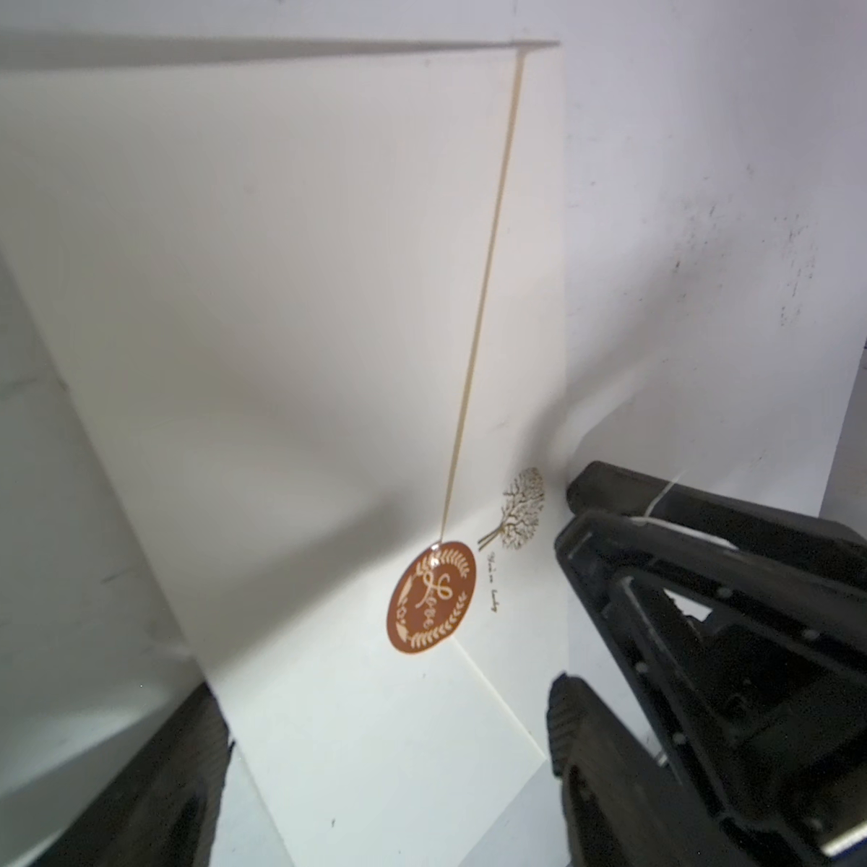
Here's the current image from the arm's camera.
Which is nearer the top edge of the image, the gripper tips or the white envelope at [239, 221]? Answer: The white envelope at [239, 221].
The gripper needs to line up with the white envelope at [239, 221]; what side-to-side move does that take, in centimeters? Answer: 2.4 left
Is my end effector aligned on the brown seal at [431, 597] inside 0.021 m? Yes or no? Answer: Yes.
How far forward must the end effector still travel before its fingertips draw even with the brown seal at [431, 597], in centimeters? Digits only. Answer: 3.1
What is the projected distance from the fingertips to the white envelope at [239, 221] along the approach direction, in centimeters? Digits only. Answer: 1.6
